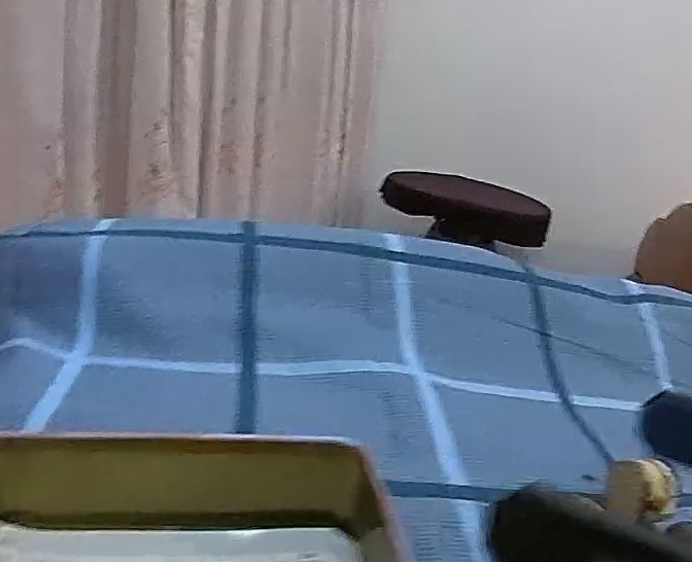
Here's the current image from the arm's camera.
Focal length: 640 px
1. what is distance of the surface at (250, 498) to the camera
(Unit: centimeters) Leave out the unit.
23.2
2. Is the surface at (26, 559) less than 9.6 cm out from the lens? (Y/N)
N.
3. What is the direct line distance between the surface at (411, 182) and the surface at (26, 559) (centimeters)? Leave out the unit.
214.7
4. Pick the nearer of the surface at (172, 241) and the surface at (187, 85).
surface at (172, 241)
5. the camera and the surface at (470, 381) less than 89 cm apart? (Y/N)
Y.
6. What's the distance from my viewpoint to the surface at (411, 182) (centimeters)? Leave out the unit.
226.4
